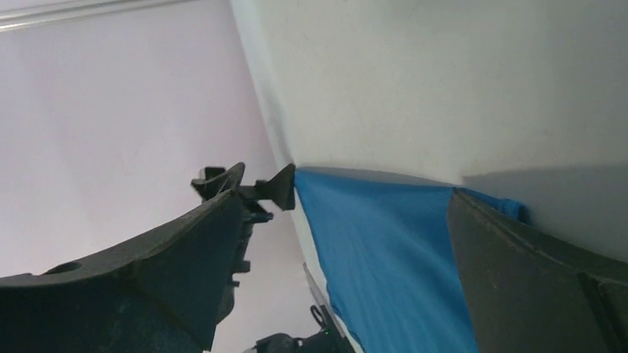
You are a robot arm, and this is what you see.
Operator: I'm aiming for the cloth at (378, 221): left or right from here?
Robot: Confirmed: right.
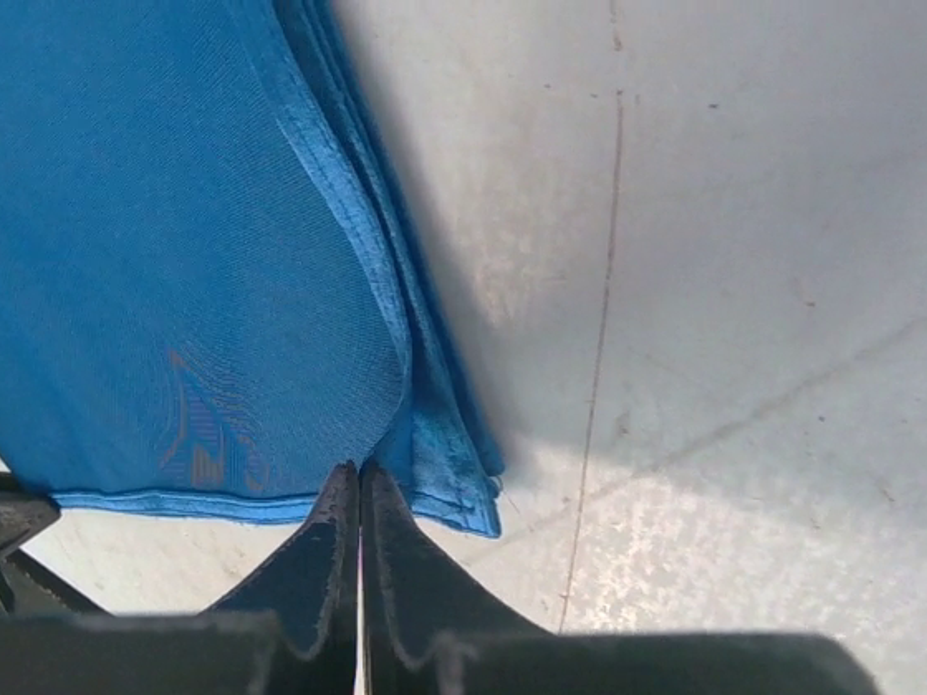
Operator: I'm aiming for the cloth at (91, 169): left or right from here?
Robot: Confirmed: left.
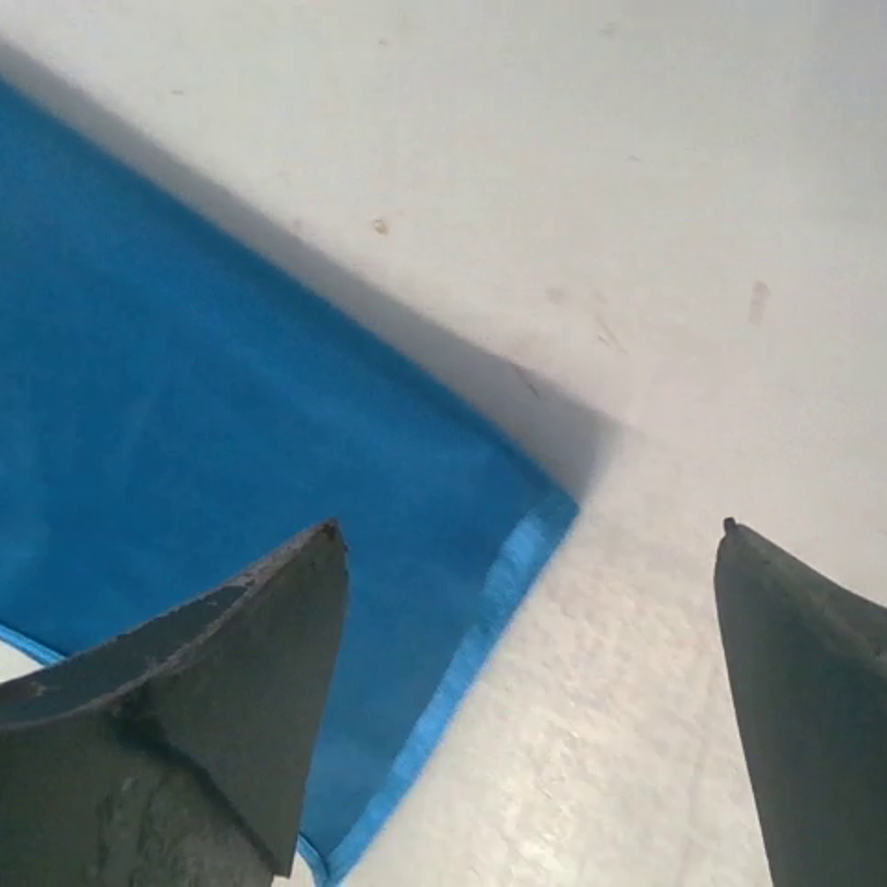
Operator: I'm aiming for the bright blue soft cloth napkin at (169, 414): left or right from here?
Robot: Confirmed: left.
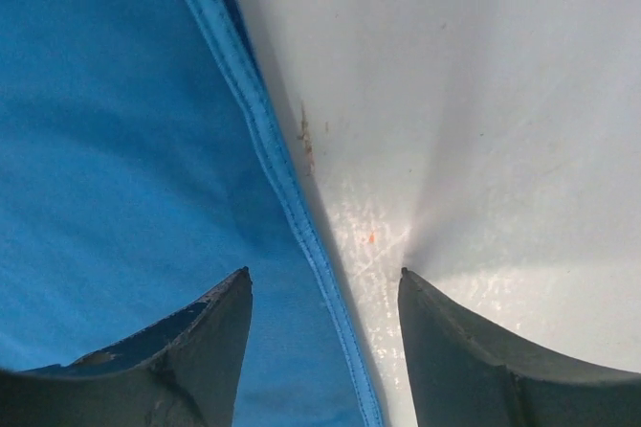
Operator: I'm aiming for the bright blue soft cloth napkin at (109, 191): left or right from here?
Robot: Confirmed: left.
